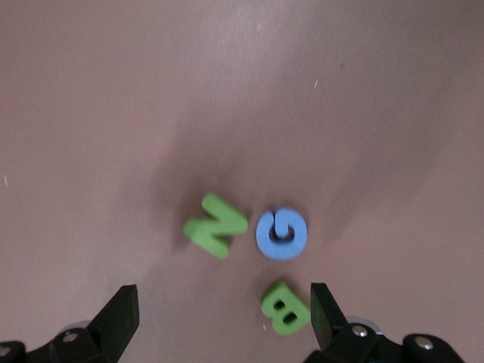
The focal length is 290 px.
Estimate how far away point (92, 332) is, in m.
0.11
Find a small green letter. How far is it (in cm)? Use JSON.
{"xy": [288, 313], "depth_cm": 19.3}
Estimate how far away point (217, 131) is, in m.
0.17
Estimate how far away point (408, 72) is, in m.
0.17
